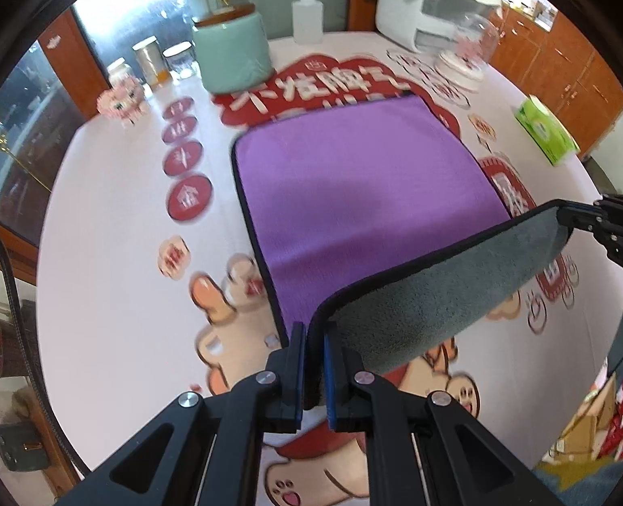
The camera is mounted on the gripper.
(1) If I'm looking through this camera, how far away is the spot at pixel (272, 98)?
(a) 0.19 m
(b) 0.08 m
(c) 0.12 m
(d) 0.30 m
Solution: d
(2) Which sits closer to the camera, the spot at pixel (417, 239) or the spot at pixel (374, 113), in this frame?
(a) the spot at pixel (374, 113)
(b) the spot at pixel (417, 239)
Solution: b
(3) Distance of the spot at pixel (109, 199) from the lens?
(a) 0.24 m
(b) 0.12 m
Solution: a
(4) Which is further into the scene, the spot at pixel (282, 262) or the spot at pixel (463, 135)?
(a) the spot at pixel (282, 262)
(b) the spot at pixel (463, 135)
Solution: b
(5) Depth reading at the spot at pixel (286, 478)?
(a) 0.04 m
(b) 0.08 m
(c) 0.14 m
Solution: c
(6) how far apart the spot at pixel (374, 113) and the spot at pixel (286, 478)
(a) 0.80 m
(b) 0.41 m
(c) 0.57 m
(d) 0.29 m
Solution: b
